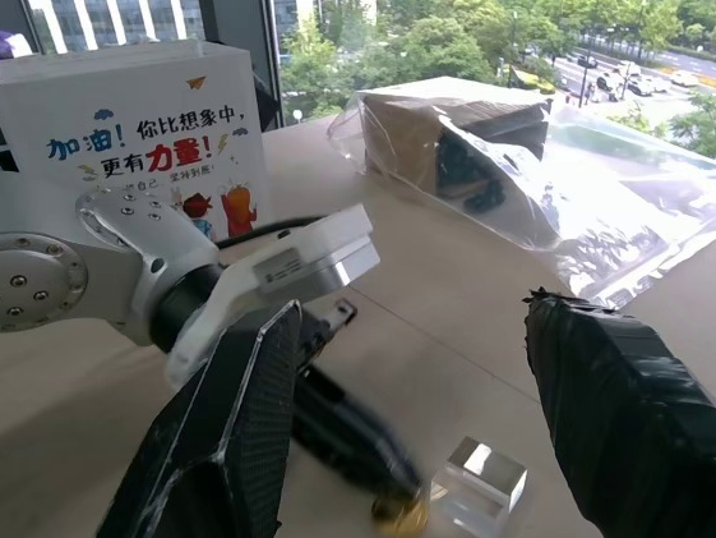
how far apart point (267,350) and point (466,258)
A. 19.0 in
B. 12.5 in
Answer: B
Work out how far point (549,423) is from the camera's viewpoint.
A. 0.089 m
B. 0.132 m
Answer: A
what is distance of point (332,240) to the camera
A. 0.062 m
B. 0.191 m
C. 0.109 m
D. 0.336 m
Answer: B
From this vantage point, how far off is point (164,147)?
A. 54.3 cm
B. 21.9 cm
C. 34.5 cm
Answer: C
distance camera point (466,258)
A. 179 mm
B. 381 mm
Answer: B
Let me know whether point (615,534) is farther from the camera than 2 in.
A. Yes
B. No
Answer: A
